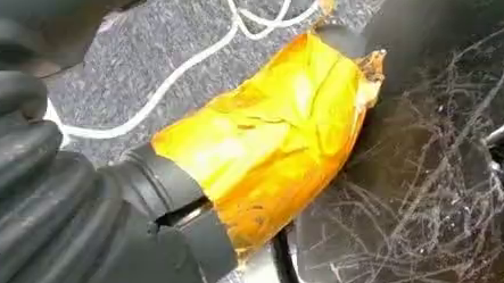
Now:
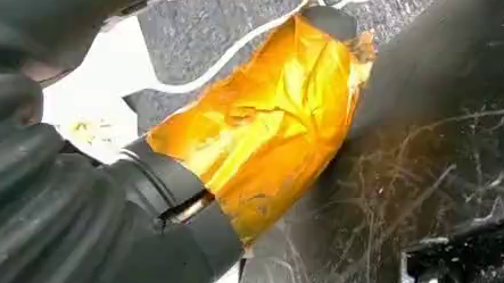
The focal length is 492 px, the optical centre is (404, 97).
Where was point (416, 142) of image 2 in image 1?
[465, 61]
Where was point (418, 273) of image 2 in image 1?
[500, 160]
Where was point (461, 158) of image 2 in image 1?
out of view
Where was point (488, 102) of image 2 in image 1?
out of view
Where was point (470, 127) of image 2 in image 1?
out of view
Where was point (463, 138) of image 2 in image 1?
out of view
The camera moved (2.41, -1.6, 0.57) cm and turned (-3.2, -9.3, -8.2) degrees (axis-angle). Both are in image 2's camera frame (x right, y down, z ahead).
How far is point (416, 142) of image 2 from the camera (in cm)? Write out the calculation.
Same point in image 1: (465, 61)
Lens distortion: small
Corrected for the turn = (465, 61) rotated by (3.2, 9.3, 8.2) degrees = (556, 47)
Parallax in x = 556 - 416 = 140 px
Pixels from centre = 556 - 404 = 152 px
Depth = (focal length * move right - pixels from centre * move ahead) / parallax = (492 * 2.41 - 152 * 0.57) / 140 = (1185.72 - 86.64) / 140 = 1099.08 / 140 = 7.9 cm
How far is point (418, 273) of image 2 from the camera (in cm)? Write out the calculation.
Same point in image 1: (500, 160)
Lens distortion: small
Corrected for the turn = (500, 160) rotated by (3.2, 9.3, 8.2) degrees = (577, 154)
Parallax in x = 577 - 418 = 159 px
Pixels from centre = 577 - 404 = 173 px
Depth = (focal length * move right - pixels from centre * move ahead) / parallax = (492 * 2.41 - 173 * 0.57) / 159 = (1185.72 - 98.61) / 159 = 1087.11 / 159 = 6.8 cm
